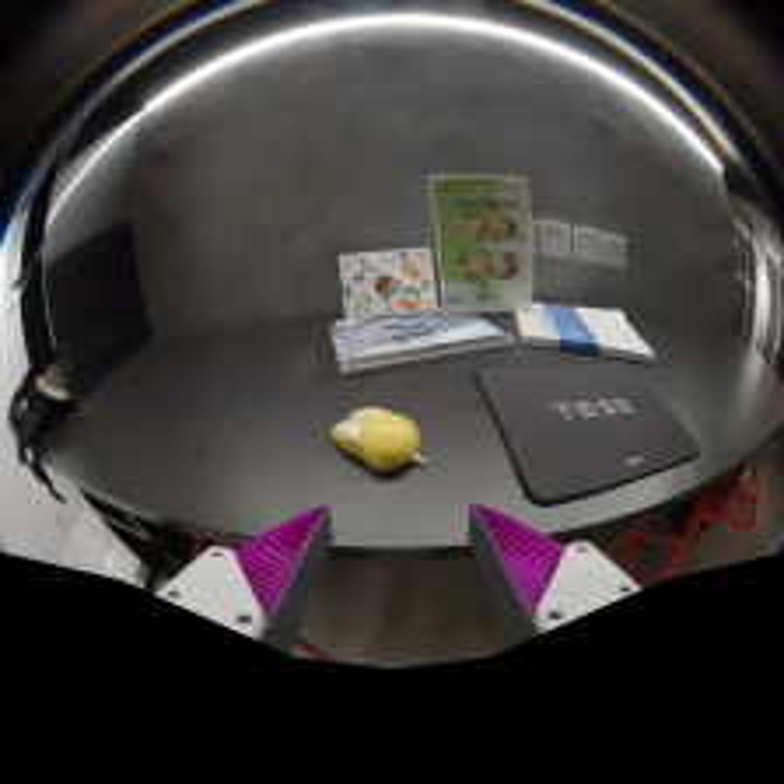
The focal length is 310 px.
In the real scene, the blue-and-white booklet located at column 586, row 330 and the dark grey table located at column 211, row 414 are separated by 68.3 cm, point to point.
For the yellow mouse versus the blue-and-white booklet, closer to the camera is the yellow mouse.
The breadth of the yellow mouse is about 5.5 cm.
